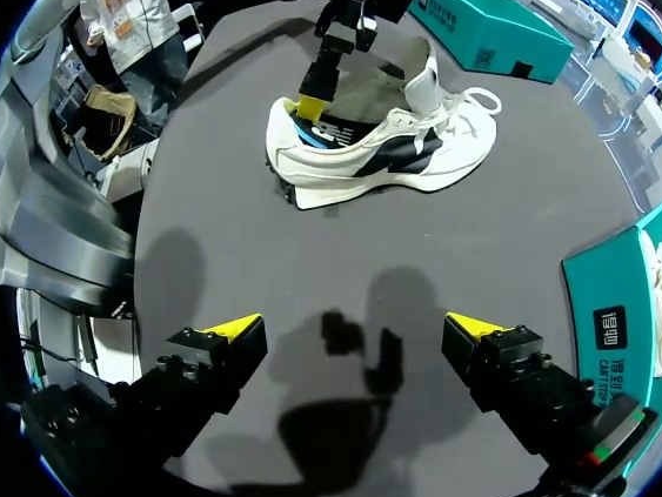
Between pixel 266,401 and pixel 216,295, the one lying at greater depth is pixel 216,295.
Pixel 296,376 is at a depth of 24.1 cm.
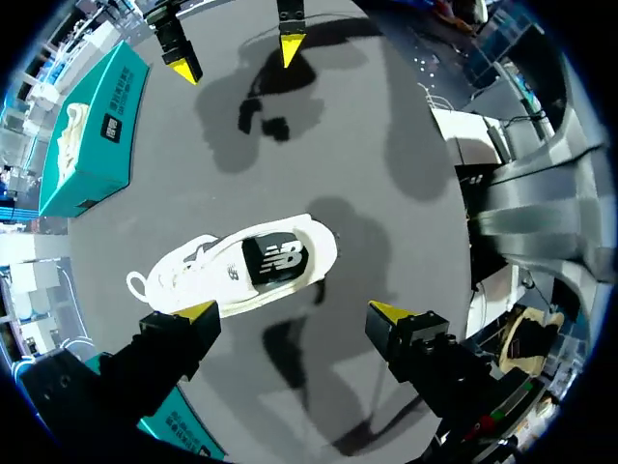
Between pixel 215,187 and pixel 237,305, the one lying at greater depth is pixel 215,187.
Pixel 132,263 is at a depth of 28.7 cm.
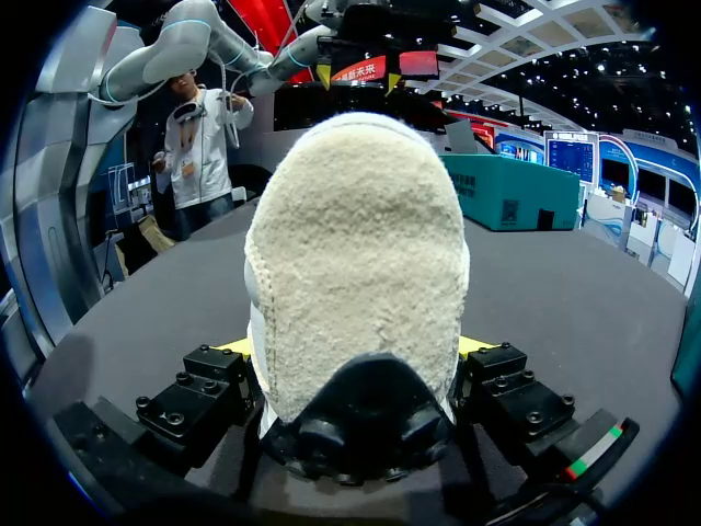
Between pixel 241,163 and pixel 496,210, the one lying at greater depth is pixel 241,163.
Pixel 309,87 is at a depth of 215.5 cm.
